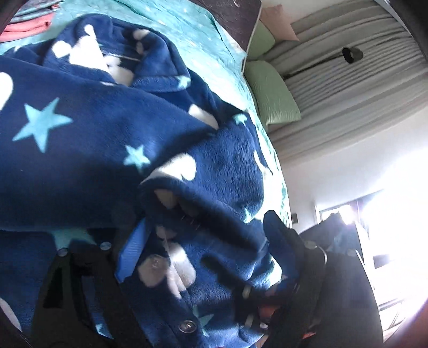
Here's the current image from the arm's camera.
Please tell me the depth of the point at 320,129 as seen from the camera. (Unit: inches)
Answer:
Approx. 37.1 inches.
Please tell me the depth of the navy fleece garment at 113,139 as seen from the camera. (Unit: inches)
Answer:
Approx. 4.7 inches.
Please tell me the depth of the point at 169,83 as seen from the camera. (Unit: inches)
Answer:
Approx. 7.5 inches.
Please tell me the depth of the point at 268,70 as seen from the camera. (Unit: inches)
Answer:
Approx. 39.8 inches.
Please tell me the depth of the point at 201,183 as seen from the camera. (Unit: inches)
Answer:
Approx. 6.4 inches.
